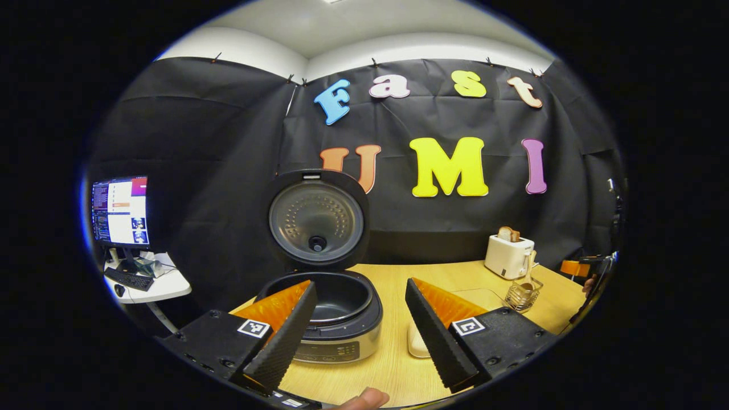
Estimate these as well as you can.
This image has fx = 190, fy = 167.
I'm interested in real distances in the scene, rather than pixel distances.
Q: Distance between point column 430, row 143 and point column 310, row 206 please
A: The distance is about 62.0cm.
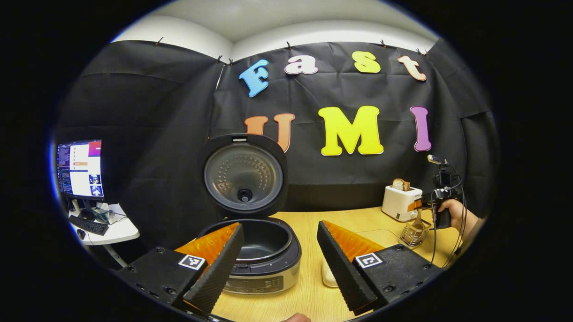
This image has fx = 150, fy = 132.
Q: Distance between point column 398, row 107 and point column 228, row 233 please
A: The distance is about 93.8cm.
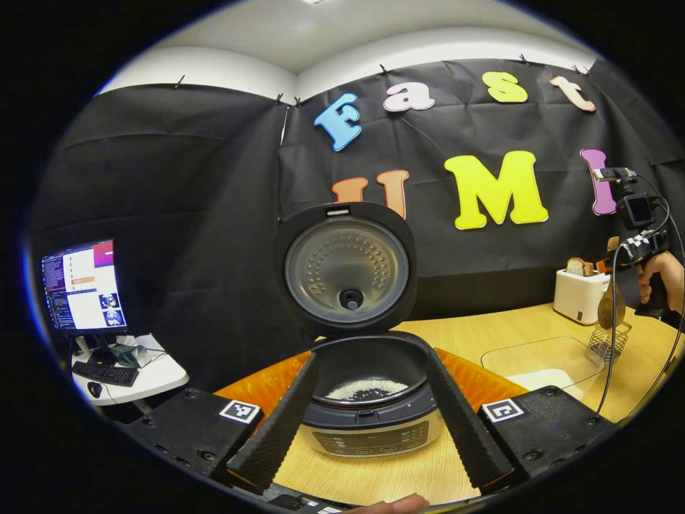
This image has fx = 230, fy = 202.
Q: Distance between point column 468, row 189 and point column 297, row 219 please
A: The distance is about 60.6cm.
